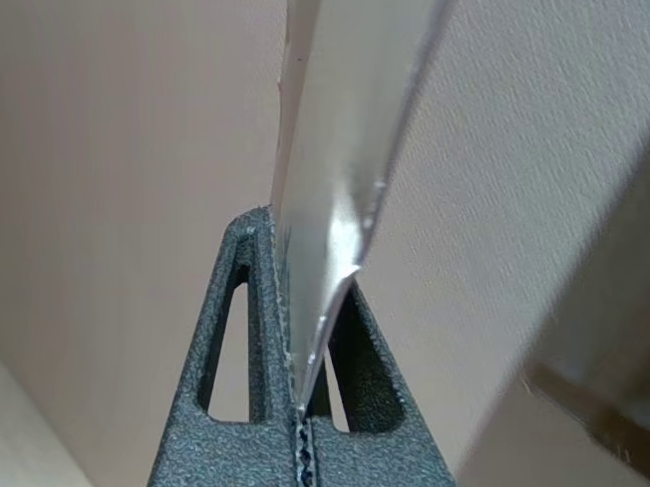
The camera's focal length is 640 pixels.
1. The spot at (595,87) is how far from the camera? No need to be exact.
14 centimeters
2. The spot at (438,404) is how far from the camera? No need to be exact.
23 centimeters
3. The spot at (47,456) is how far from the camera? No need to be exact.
100 centimeters
